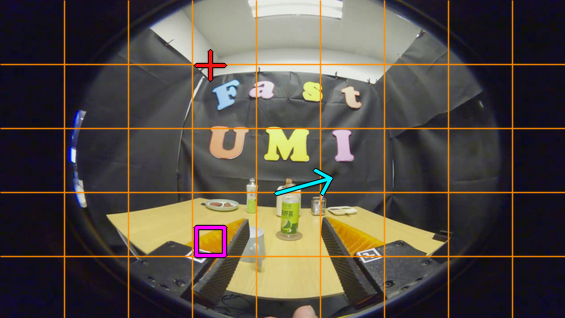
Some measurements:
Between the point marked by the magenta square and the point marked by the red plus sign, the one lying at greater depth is the point marked by the red plus sign.
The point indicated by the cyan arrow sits 103.0 centimetres from the camera.
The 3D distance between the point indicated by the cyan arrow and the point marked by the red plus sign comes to 197.2 centimetres.
